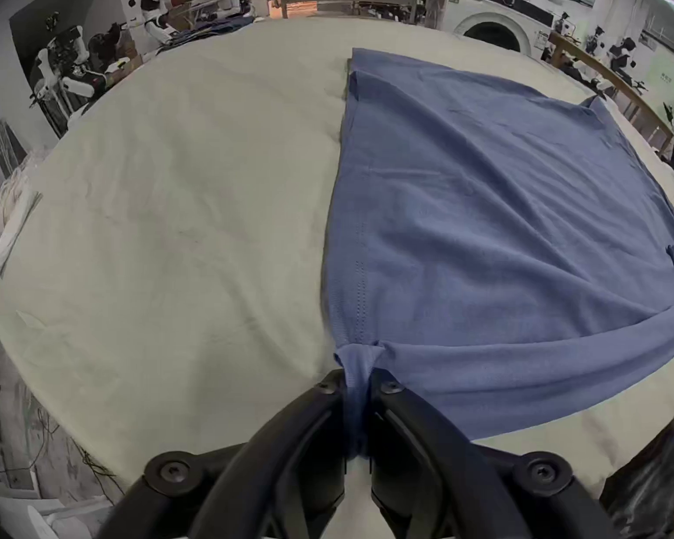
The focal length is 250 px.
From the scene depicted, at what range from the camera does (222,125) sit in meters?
0.202

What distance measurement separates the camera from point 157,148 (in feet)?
0.644

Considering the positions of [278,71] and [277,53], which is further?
[277,53]

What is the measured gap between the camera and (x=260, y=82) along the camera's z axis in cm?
24.3

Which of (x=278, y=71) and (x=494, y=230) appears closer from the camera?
(x=494, y=230)

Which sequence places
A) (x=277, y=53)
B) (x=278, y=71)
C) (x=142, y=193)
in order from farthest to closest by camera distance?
(x=277, y=53), (x=278, y=71), (x=142, y=193)

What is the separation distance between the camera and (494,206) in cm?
18.1

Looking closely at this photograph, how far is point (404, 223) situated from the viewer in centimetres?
17.2

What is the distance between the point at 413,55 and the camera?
1.010 ft

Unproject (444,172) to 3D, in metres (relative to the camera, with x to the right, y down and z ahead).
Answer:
(0.090, -0.082, 0.187)

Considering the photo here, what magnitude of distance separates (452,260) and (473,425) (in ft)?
0.411

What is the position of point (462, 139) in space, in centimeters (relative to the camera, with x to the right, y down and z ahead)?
(11.5, -12.0, 19.0)

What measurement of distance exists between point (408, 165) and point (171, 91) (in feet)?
1.239

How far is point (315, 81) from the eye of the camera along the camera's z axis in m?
0.239

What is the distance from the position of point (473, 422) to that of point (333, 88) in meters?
0.340

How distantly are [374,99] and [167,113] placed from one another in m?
0.257

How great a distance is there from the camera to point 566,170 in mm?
201

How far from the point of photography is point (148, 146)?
0.201 metres

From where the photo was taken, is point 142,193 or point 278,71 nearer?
point 142,193

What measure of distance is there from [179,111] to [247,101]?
0.097m

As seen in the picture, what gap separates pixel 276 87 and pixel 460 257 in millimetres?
268

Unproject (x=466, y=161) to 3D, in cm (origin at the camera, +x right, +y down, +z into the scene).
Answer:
(11.6, -9.8, 19.1)

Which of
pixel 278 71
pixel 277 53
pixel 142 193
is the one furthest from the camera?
pixel 277 53
